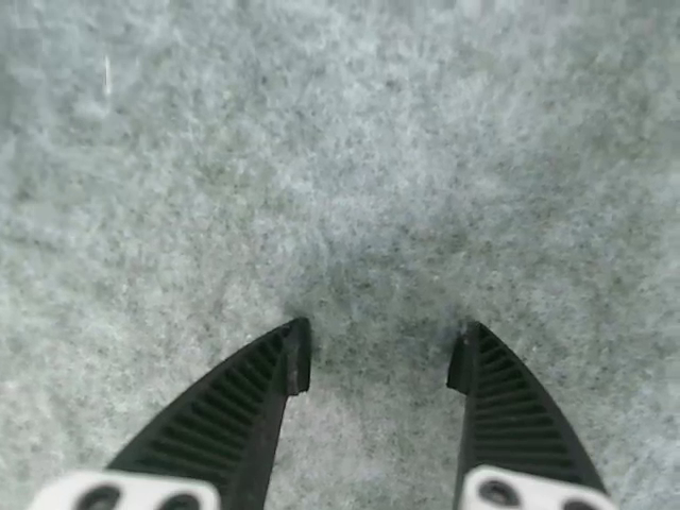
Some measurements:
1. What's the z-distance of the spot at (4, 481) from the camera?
Around 12.3 centimeters.
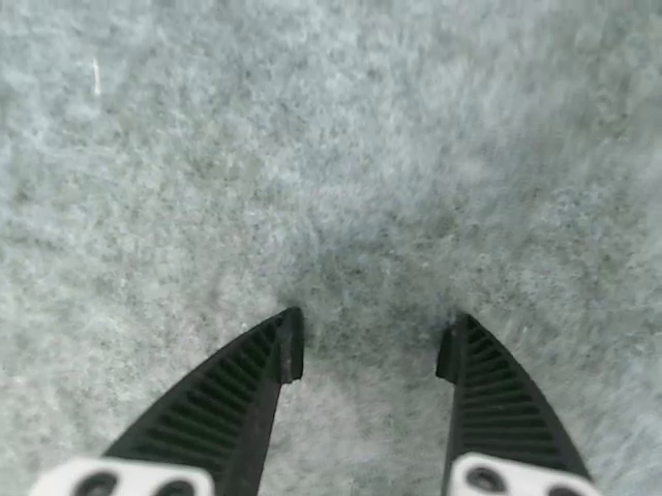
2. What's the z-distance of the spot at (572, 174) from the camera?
Around 11.4 centimeters.
